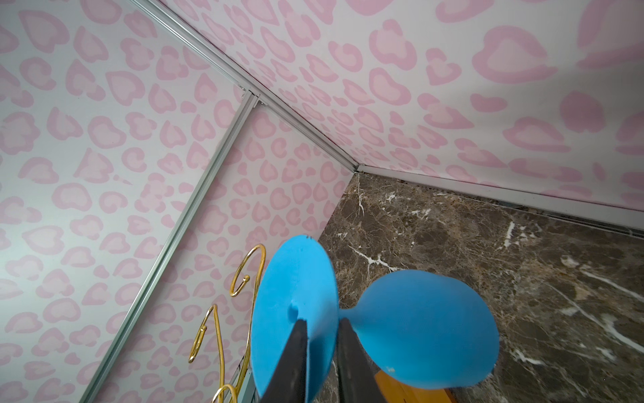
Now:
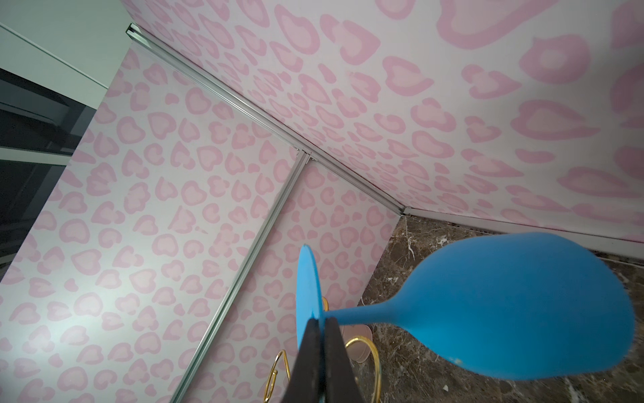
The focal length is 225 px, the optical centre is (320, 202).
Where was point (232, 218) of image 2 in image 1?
[163, 167]
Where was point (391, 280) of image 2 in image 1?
[341, 235]
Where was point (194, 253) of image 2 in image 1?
[114, 207]
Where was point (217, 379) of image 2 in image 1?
[156, 340]
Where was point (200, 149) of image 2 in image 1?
[111, 75]
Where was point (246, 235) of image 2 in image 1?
[183, 188]
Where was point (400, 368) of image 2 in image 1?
hidden
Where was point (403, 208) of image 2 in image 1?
[356, 165]
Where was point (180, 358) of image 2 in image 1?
[108, 323]
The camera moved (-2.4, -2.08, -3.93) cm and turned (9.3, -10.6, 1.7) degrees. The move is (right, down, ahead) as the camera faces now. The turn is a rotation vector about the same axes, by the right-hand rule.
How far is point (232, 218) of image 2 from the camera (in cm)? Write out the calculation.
Match in image 1: (163, 167)
Lens distortion: small
Without the rotation = (163, 167) rotated by (-9.3, 10.6, -1.7) degrees = (219, 209)
Disparity in x = 219 - 232 = -13 px
Pixels from centre = 219 - 320 = -101 px
Depth = (focal length · move right - pixels from centre · move ahead) / disparity = (225 · (-2.4) - (-101) · (-3.93)) / (-13) = (-540 - 396.93) / (-13) = -936.93 / (-13) = 72.1 cm
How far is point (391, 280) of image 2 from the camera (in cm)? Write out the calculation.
Match in image 1: (341, 235)
Lens distortion: small
Without the rotation = (341, 235) rotated by (-9.3, 10.6, -1.7) degrees = (388, 274)
Disparity in y = 274 - 280 = -6 px, too small to triangulate
Estimated depth ≈ 67.4 cm
